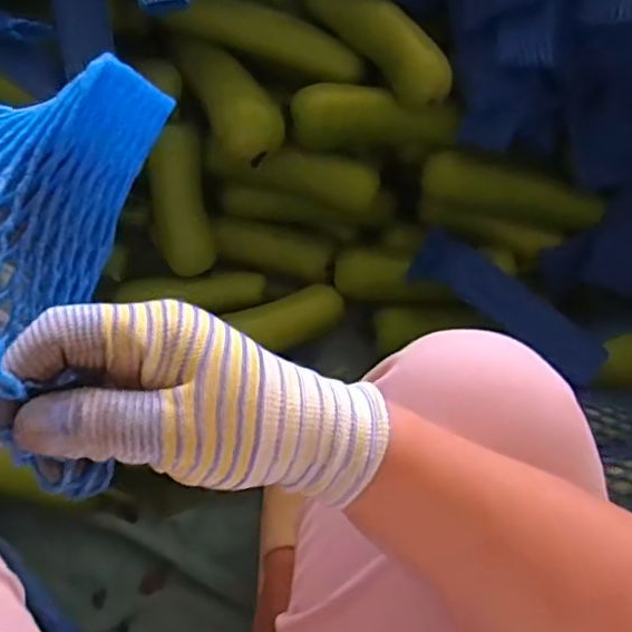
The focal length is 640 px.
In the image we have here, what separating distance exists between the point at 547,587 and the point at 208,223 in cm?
55.0

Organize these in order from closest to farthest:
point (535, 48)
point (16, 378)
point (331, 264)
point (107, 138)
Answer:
point (16, 378)
point (107, 138)
point (535, 48)
point (331, 264)

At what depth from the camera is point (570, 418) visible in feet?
1.21

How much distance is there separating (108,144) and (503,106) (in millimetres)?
503

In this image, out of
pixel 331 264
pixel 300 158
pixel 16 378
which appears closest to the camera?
pixel 16 378

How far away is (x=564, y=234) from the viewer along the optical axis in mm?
739

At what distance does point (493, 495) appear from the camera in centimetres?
27.1

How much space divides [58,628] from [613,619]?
0.51m

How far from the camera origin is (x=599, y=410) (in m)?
0.67

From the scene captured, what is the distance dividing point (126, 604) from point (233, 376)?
0.54 metres

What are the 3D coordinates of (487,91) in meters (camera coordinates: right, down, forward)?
(0.172, -0.228, 0.649)

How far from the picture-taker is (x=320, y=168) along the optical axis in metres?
0.68

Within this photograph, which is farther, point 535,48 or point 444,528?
point 535,48

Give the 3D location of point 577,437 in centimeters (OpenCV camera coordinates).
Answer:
(13.6, 6.2, 36.6)

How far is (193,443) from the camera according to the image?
0.755 feet

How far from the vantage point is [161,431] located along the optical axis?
0.23 m

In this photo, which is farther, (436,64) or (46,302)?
(436,64)

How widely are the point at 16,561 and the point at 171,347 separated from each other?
0.50 meters

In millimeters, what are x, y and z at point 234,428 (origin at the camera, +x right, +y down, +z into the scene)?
(-30, 40, 235)

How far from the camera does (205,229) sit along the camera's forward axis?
73.0 cm

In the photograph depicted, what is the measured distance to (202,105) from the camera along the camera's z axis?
2.202ft

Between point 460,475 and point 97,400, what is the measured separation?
0.14 m

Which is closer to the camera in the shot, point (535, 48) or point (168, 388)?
point (168, 388)
